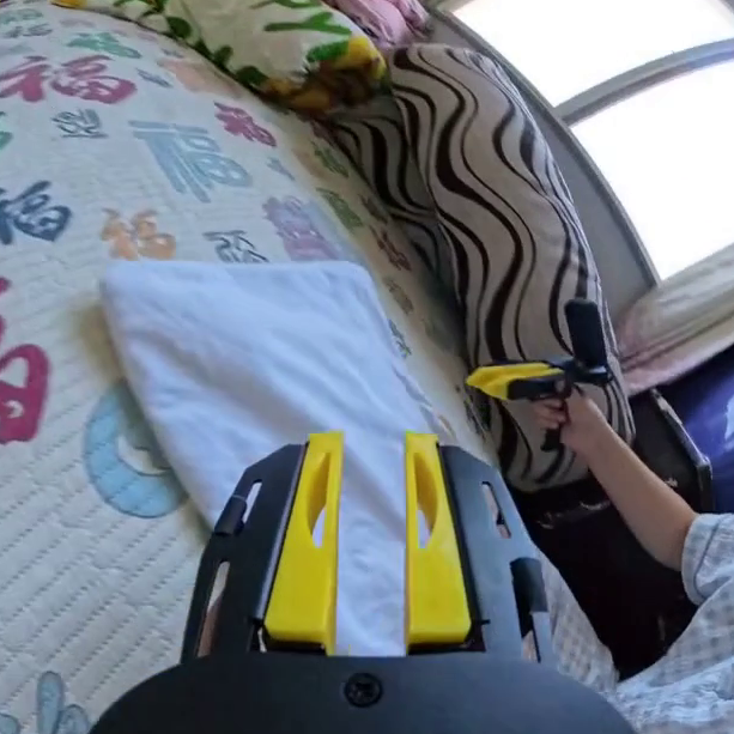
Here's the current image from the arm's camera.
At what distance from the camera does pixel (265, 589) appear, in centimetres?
It's about 6.1 centimetres away.
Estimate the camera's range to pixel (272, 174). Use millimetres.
Depth: 494 millimetres.
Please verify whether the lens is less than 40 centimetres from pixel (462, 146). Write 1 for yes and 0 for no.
0
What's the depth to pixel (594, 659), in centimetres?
Approximately 30.0 centimetres.
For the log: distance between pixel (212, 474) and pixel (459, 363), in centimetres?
56.5 centimetres
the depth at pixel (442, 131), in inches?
Estimated at 24.3 inches.
